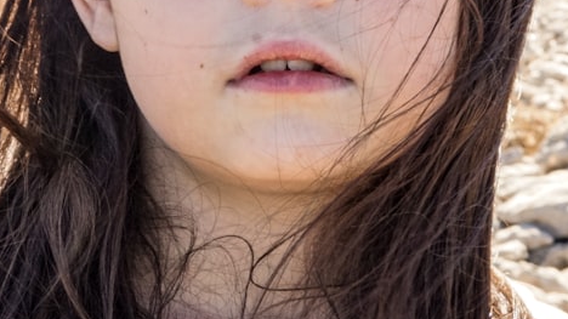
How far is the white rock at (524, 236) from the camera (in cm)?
326.0
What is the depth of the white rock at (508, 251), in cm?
321.7
